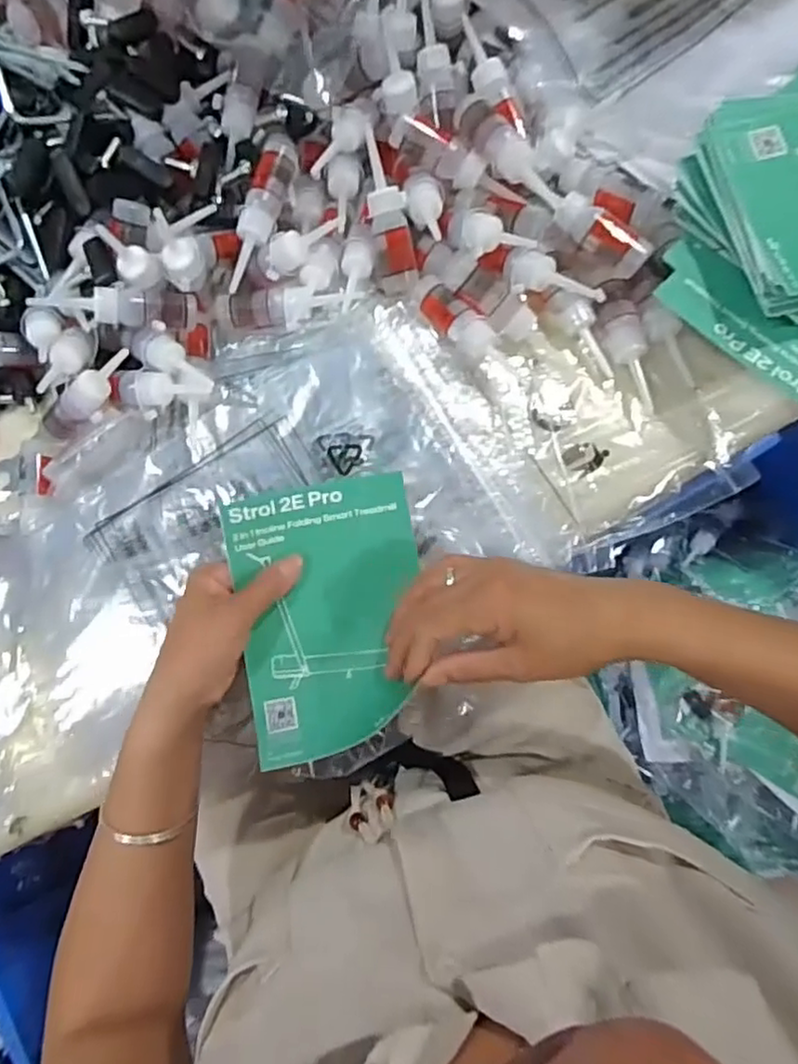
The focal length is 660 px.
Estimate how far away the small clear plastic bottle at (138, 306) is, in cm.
46.4
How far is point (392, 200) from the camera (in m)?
0.459
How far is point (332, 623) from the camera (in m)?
0.406
